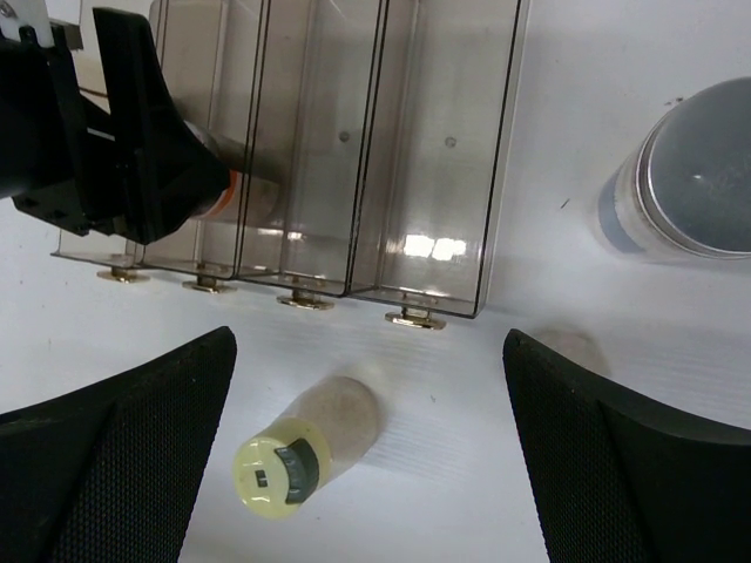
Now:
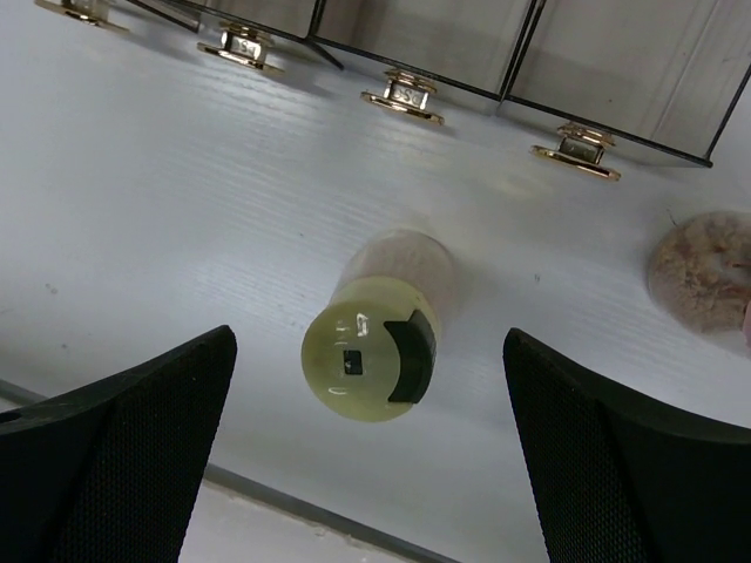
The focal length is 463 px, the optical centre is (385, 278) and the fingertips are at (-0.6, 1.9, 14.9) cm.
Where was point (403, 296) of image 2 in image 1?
[292, 429]
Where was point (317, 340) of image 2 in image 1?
[239, 465]
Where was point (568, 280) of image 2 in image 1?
[453, 398]
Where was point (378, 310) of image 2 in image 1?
[271, 441]
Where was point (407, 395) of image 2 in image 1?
[296, 498]
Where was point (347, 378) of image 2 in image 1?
[260, 489]
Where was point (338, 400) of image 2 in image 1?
[257, 505]
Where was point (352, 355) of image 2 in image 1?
[260, 474]
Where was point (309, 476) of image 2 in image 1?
out of view
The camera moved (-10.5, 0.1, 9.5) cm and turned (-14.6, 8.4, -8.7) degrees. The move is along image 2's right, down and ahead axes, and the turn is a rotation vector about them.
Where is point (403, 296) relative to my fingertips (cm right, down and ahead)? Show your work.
In image 1: (292, 429)
Lens distortion: small
With the camera's turn undone = (292, 429) rotated by (14.6, -8.4, 8.7) degrees = (211, 289)
Shift in x = 211 - 403 = -192 px
Pixels from centre = 211 - 385 = -174 px
Depth = (focal length * move right - pixels from centre * move ahead) / shift = (463 * (-10.5) - (-174) * 9.5) / (-192) = (-4861.5 - (-1653)) / (-192) = -3208.5 / (-192) = 16.7 cm
Right of the camera = (x - centre x) * depth / focal length = (403 - 385) * 16.7 / 463 = 0.6 cm
Down from the camera = (y - centre y) * depth / focal length = (296 - 278) * 16.7 / 463 = 0.6 cm
From the fingertips = (right, down, depth) - fingertips = (0.6, 0.6, 16.7) - (-0.6, 1.9, 14.9) = (1.2, -1.3, 1.8) cm
Is that point where the fingertips would close? no
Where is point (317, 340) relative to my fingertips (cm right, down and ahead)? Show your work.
In image 1: (239, 465)
Lens distortion: small
With the camera's turn undone = (239, 465) rotated by (14.6, -8.4, 8.7) degrees = (154, 317)
Shift in x = 154 - 317 = -163 px
Pixels from centre = 154 - 385 = -231 px
Depth = (focal length * move right - pixels from centre * move ahead) / shift = (463 * (-10.5) - (-231) * 9.5) / (-163) = (-4861.5 - (-2194.5)) / (-163) = -2667 / (-163) = 16.4 cm
Right of the camera = (x - centre x) * depth / focal length = (317 - 385) * 16.4 / 463 = -2.4 cm
Down from the camera = (y - centre y) * depth / focal length = (340 - 278) * 16.4 / 463 = 2.2 cm
From the fingertips = (right, down, depth) - fingertips = (-2.4, 2.2, 16.4) - (-0.6, 1.9, 14.9) = (-1.8, 0.3, 1.5) cm
Is that point where the fingertips would close? maybe
